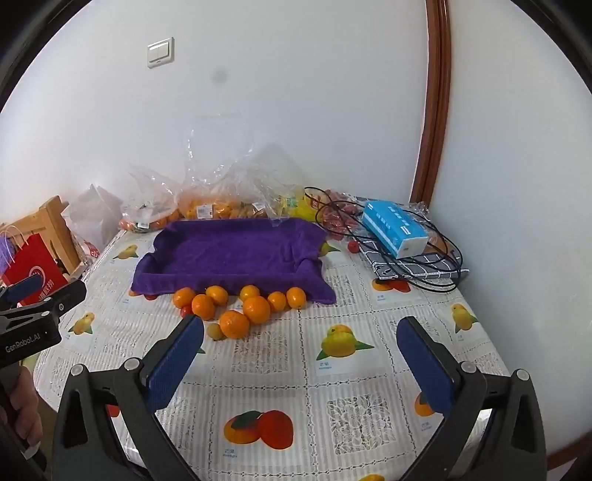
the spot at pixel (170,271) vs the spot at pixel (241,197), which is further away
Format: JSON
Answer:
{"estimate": "spot at pixel (241,197)"}
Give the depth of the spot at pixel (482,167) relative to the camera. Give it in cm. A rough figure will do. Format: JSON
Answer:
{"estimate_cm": 39}
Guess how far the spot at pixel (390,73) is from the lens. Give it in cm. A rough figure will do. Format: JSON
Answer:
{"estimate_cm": 46}
